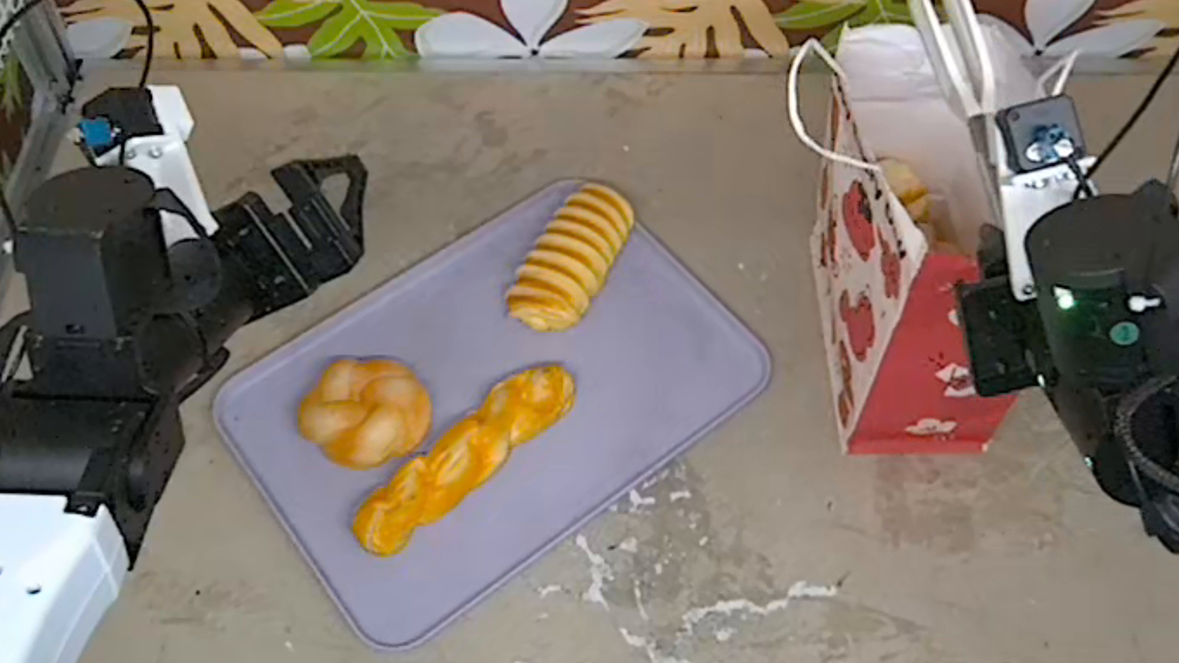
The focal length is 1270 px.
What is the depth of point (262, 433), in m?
0.975
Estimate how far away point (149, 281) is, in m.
0.595
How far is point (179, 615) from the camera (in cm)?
89.3
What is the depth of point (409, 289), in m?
1.066
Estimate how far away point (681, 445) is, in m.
0.964
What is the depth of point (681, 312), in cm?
105.6
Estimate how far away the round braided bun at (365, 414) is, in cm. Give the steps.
Endpoints: (300, 414), (430, 414)
True span ≈ 9.9 cm
Span in pixels = 430 − 300 = 130 px
Depth = focal length × true span / span in pixels = 1270 × 9.9 / 130 = 96.7 cm
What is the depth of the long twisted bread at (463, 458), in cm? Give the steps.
Endpoints: (362, 551), (564, 364)
True span ≈ 20.3 cm
Span in pixels = √((564 − 362)² + (551 − 364)²) = 275 px
Depth = focal length × true span / span in pixels = 1270 × 20.3 / 275 = 93.7 cm
